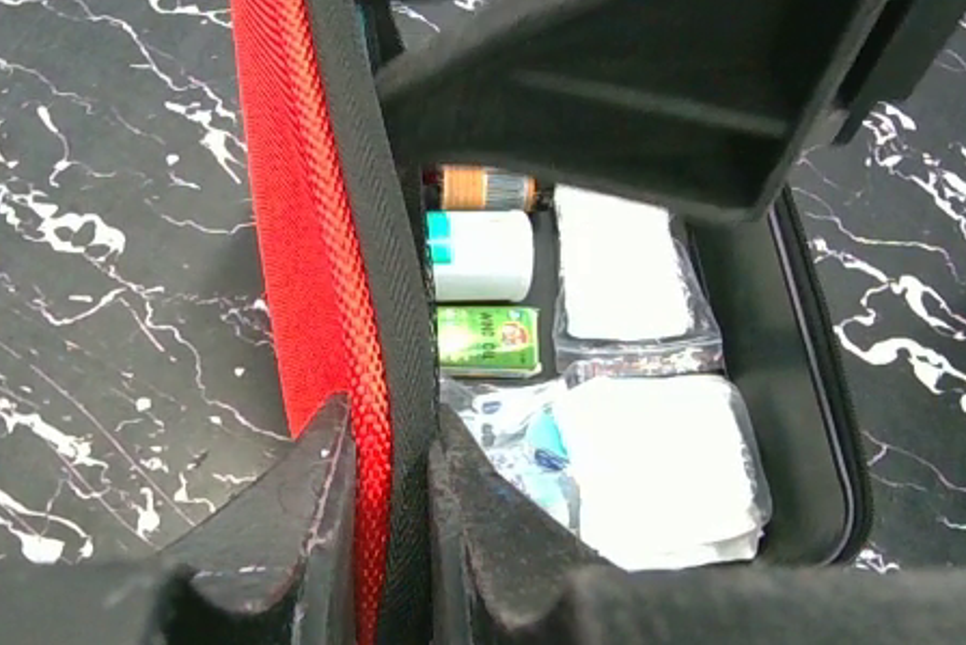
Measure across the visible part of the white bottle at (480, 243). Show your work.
Physical size ≈ 4.3 cm
Endpoints: (480, 212), (480, 300)
Size in the image = 300 − 212 = 88 px
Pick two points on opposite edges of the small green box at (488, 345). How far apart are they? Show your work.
Physical size ≈ 3.5 cm
Endpoints: (488, 307), (488, 378)
Size in the image = 378 − 307 = 71 px
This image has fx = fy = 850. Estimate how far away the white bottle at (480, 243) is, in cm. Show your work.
Depth = focal length × physical size / size in the image = 850 × 4.3 / 88 = 41.5 cm
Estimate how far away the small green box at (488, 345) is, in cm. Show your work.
Depth = focal length × physical size / size in the image = 850 × 3.5 / 71 = 41.9 cm
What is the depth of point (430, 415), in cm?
11.8
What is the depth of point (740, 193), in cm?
15.8
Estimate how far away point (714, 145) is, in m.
0.157
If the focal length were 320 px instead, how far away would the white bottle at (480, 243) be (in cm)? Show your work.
Depth = focal length × physical size / size in the image = 320 × 4.3 / 88 = 15.6 cm
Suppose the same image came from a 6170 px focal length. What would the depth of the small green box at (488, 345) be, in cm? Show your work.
Depth = focal length × physical size / size in the image = 6170 × 3.5 / 71 = 304.2 cm
